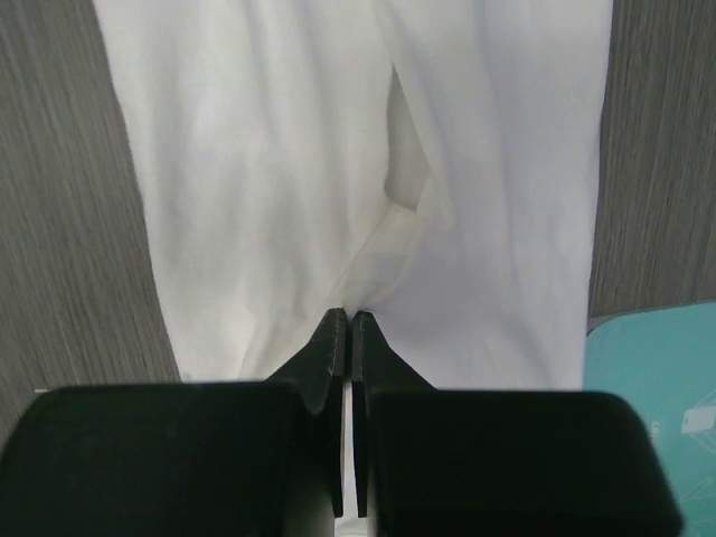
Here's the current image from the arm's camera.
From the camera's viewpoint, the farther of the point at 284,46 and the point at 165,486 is the point at 284,46.
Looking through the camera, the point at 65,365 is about 228 mm away.
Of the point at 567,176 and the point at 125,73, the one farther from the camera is the point at 567,176.
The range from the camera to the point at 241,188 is 202 mm.
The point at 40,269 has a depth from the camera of 210 mm.
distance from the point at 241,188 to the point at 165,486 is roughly 185 mm
